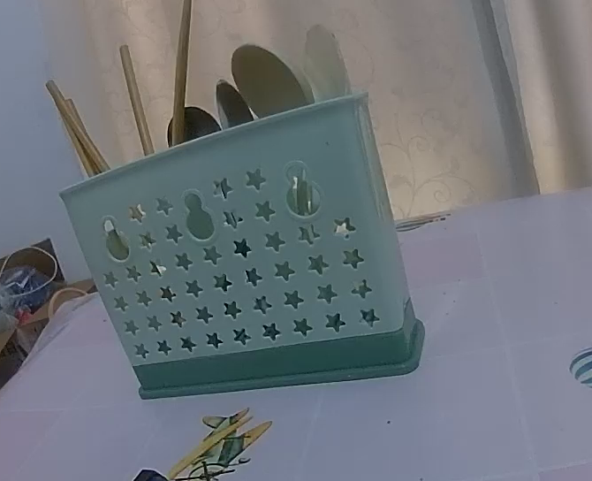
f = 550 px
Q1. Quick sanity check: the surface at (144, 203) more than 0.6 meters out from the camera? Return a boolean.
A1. False

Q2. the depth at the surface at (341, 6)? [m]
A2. 1.37

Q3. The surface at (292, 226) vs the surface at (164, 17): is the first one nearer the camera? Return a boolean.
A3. True

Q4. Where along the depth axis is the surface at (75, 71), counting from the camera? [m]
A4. 1.41

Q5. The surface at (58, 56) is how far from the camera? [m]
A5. 1.34

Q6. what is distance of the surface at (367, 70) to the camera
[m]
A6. 1.41

